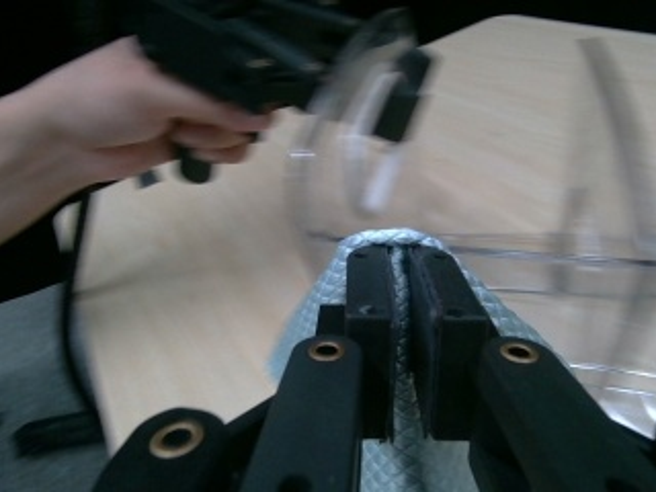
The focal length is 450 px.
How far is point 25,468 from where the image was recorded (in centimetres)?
97.2

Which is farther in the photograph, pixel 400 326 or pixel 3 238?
pixel 3 238

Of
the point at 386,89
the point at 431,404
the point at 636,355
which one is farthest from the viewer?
the point at 636,355

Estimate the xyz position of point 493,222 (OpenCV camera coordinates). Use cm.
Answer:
(11.0, -1.6, 29.0)

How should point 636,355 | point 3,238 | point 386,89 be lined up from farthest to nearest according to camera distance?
1. point 3,238
2. point 636,355
3. point 386,89

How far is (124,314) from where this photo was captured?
301 mm

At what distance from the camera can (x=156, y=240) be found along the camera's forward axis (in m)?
0.358

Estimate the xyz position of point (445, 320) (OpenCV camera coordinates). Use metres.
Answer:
(0.019, 0.012, 0.072)

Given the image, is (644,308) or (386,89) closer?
(386,89)

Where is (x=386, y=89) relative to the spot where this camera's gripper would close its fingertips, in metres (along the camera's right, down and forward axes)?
(0.008, -0.069, 0.064)

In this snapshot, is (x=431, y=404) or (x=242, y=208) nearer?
(x=431, y=404)

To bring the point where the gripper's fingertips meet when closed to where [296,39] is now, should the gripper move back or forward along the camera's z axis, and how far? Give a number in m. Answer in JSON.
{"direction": "forward", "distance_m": 0.110}

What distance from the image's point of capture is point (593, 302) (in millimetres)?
228

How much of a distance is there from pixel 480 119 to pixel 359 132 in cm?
28.7

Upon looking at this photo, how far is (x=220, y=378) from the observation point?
0.803 feet

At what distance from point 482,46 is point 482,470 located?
1.846ft

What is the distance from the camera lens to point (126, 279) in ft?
1.080

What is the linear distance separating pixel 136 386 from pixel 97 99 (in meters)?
0.152

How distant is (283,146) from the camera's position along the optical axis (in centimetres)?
43.2

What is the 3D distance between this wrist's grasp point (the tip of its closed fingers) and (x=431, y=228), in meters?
0.197

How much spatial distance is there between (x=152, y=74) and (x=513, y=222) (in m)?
0.225

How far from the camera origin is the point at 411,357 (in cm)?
9.0

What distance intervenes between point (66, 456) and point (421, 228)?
3.336 ft

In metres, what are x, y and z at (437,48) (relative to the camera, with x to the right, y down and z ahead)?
(0.140, -0.251, 0.556)

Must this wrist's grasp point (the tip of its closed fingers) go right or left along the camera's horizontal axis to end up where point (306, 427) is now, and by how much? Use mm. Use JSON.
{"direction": "left", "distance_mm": 18}

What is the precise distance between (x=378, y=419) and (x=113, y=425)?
0.211 meters

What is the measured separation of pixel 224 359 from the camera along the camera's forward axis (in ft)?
0.833
